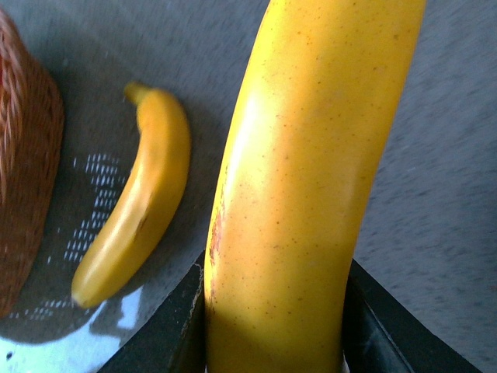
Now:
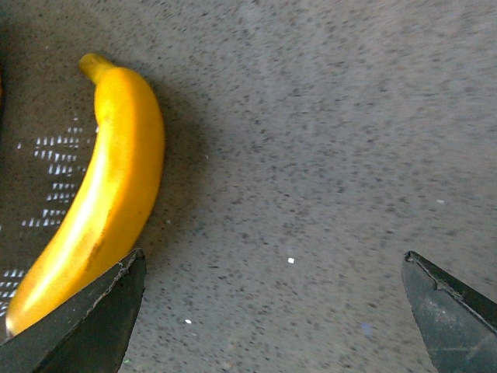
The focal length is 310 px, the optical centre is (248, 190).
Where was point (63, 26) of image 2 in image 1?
[109, 66]
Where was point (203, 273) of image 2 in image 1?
hidden
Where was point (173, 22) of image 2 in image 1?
[193, 55]
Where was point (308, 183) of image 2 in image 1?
hidden
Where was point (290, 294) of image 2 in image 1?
hidden
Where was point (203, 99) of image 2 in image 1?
[219, 109]
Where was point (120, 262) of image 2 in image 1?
on the gripper
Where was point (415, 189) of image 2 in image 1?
[390, 162]
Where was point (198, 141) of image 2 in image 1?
[216, 141]
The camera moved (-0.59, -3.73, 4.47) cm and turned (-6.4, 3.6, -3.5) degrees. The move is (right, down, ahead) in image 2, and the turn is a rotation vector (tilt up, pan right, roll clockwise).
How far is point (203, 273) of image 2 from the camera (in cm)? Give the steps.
Same point in image 1: hidden, so can't triangulate
Depth ≈ 19.0 cm
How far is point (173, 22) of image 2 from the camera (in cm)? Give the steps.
Same point in image 1: (193, 55)
Lens distortion: small
Without the rotation = (193, 55) rotated by (6.4, -3.6, 3.5) degrees = (179, 5)
Disparity in y = 5 - 22 = -17 px
Pixels from centre = 5 - 190 = -185 px
Depth = (focal length · move down - pixels from centre · move ahead) / disparity = (310 · (-3.73) - (-185) · 4.47) / (-17) = (-1156.3 - (-826.95)) / (-17) = -329.35 / (-17) = 19.4 cm
